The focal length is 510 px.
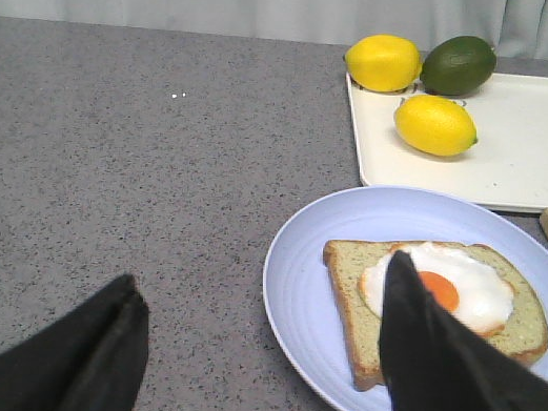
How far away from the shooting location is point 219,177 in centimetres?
49.1

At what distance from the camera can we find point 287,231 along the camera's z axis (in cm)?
40.2

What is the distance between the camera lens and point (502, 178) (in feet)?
1.67

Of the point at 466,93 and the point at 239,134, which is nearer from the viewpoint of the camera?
the point at 239,134

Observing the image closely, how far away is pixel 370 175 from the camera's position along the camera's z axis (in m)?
0.50

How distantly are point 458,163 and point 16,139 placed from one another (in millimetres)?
443

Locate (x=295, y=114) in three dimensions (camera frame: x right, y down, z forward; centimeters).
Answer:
(2.4, -10.4, 58.5)

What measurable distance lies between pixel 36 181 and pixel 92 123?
102 mm

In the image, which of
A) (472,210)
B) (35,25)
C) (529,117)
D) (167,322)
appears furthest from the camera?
(35,25)

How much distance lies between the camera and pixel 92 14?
2.376 ft

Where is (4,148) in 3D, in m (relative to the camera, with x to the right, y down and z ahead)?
(-0.261, -0.055, 0.504)

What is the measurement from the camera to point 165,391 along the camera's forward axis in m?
0.33

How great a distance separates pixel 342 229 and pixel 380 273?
0.223 ft

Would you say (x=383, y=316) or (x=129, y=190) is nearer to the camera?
(x=383, y=316)

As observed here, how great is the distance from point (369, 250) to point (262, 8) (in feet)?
1.46

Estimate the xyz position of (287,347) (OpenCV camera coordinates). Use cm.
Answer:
(0.9, 8.8, 32.3)

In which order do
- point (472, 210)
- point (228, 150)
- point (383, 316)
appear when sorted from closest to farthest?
1. point (383, 316)
2. point (472, 210)
3. point (228, 150)

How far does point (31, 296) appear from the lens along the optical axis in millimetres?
373

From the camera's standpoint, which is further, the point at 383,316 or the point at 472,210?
the point at 472,210

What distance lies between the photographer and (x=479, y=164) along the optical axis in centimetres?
52.5

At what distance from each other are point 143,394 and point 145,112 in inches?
13.18

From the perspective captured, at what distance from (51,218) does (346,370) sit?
10.67 inches

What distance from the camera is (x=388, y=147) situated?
1.766 ft
